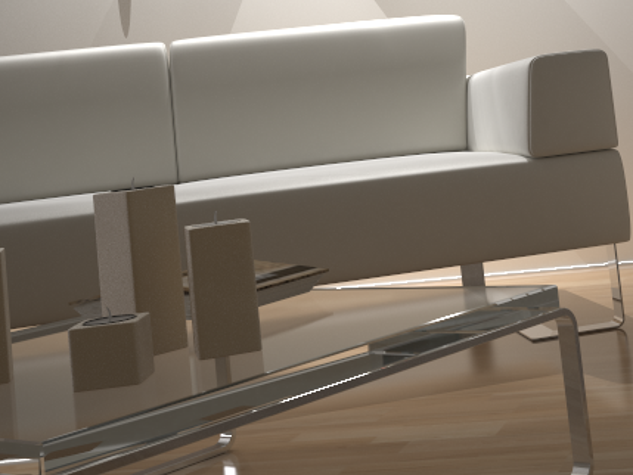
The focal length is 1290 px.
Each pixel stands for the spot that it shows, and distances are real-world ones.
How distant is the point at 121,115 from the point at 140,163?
12 centimetres

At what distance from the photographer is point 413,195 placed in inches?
99.6

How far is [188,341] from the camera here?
1587mm

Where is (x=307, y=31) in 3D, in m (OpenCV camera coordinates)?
(-0.03, -0.50, 3.18)

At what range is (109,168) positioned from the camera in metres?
3.08

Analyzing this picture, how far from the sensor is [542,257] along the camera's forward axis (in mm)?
3812

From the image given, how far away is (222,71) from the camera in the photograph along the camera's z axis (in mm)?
3133

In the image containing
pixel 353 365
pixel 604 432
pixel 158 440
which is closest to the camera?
pixel 158 440

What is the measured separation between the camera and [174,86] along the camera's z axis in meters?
3.12

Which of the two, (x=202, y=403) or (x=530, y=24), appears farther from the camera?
(x=530, y=24)

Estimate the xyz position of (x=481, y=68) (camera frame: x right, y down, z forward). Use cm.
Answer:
(49, -49, 381)

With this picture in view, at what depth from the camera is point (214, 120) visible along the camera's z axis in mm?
3108

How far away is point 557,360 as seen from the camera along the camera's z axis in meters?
2.48

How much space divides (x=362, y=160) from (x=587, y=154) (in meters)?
0.71

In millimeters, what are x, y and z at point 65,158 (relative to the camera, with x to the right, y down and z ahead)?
(-569, -187, 3079)

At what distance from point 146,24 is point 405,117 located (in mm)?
1346

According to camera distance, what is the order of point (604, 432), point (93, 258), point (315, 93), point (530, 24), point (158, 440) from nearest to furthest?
1. point (158, 440)
2. point (604, 432)
3. point (93, 258)
4. point (315, 93)
5. point (530, 24)

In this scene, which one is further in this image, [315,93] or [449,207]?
[315,93]

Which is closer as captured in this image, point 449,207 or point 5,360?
point 5,360

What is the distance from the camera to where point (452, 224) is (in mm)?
2539

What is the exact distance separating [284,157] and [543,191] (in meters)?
0.77

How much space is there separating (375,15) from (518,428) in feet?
6.97

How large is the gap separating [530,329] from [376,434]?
2.66ft
